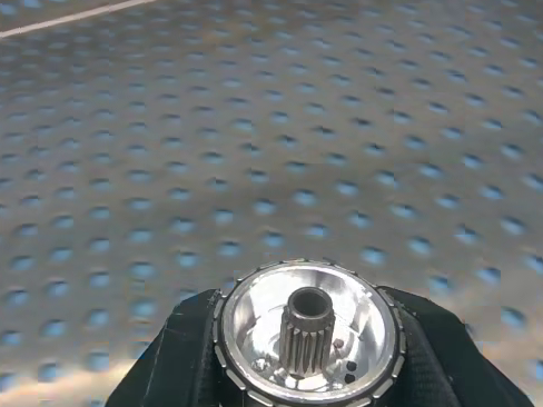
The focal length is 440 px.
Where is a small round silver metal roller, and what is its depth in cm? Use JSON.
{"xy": [309, 338], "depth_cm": 7.5}
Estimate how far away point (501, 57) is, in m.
0.21
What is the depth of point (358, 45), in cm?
22.6
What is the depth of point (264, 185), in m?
0.18
